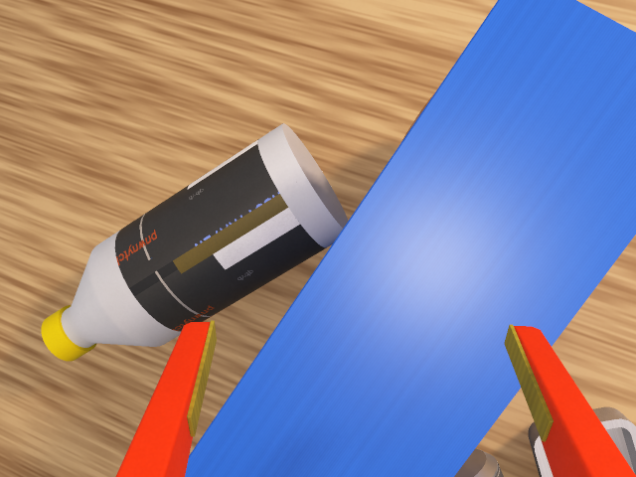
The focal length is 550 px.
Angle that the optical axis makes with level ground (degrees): 77°
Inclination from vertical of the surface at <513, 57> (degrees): 90°
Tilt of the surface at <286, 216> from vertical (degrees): 65°
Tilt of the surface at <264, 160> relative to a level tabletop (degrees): 26°
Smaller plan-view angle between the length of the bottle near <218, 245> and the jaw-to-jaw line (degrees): 31°
